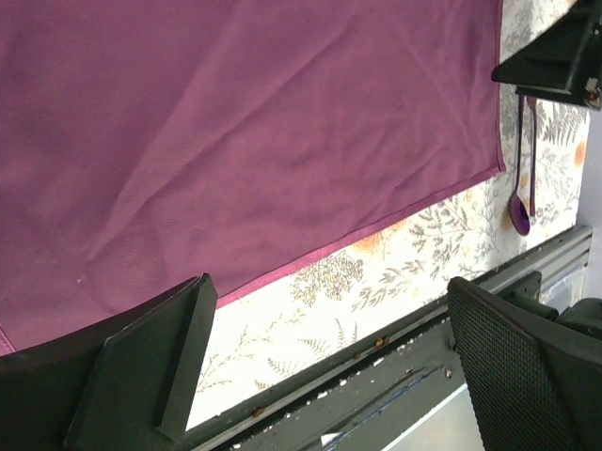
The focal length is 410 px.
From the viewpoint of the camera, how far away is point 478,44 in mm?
403

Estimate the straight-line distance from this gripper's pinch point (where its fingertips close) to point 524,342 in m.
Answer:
0.08

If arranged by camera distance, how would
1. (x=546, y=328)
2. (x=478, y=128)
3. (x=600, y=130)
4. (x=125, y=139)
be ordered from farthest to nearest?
(x=600, y=130)
(x=478, y=128)
(x=125, y=139)
(x=546, y=328)

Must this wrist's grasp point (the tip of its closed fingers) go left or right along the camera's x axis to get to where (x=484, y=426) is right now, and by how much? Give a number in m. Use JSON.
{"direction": "right", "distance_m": 0.041}

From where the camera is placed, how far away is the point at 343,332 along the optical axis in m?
0.38

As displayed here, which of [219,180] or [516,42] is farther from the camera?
[516,42]

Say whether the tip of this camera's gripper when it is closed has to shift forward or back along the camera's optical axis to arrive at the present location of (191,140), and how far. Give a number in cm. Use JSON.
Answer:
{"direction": "forward", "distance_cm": 11.2}

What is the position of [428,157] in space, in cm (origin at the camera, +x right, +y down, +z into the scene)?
(12.8, -6.8, 39.5)

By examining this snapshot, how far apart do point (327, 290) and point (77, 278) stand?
191mm

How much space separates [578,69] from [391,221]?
206 millimetres

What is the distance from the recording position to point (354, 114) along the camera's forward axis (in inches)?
12.98

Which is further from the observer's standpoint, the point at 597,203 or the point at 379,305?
the point at 597,203

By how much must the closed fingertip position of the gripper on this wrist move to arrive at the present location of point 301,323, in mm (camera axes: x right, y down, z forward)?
(-9, 63, 196)

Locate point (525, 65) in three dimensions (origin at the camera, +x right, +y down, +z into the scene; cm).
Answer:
(20.8, -14.9, 35.7)

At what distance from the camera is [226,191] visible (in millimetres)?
281

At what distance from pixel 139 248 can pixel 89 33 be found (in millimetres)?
121

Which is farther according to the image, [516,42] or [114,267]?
[516,42]

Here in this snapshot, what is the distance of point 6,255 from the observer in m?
0.22

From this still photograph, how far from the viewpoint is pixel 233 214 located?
0.944 ft

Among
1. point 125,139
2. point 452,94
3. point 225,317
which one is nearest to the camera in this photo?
point 125,139

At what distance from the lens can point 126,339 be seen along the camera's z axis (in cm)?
9.1

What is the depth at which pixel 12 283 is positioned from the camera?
0.22 meters

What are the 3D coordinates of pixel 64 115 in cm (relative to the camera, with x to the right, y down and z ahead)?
(-12.3, -5.8, 22.1)

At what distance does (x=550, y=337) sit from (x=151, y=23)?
0.25 metres

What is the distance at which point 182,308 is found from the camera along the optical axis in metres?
0.12

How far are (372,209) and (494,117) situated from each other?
0.681 ft

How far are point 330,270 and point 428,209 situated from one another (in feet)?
0.44
